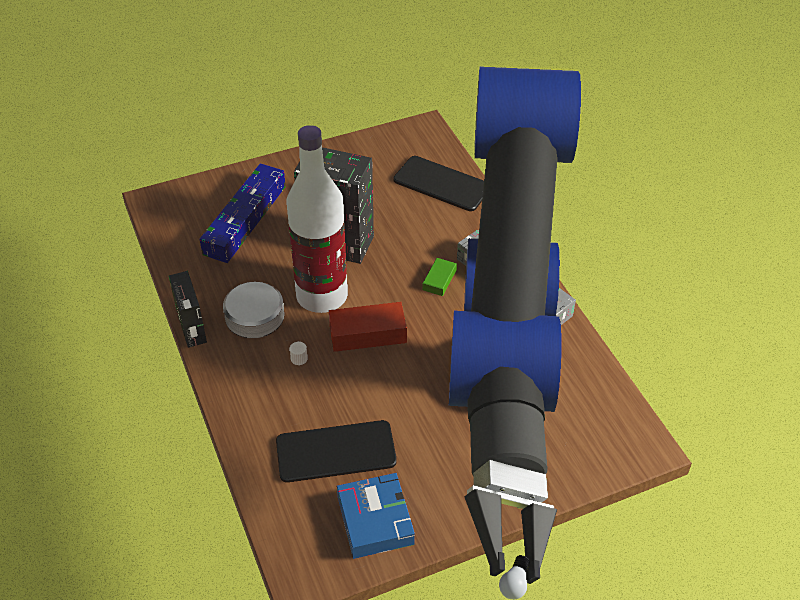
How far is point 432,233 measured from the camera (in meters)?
1.65

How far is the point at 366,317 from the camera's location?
1485 millimetres

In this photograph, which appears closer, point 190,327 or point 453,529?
point 453,529

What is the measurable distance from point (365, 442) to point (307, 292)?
0.25m

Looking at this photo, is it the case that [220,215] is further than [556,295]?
Yes

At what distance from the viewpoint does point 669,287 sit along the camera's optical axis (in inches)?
110.96

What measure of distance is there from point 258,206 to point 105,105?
6.211 ft

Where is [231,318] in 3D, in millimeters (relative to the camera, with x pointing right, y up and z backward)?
(-236, -26, -1484)

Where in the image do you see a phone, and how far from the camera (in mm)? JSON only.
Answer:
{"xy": [441, 183], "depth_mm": 1712}

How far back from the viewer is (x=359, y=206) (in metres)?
1.52

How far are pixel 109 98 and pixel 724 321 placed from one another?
199.2cm

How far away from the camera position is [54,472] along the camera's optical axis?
242.6 centimetres

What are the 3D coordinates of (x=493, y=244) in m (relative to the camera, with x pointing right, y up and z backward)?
(0.099, 0.059, -1.117)

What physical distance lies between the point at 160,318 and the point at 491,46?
152.7cm

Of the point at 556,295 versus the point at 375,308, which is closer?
the point at 556,295

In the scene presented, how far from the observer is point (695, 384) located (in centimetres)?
260.1

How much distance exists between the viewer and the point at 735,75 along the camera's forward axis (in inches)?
135.82

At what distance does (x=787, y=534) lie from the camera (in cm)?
232.4
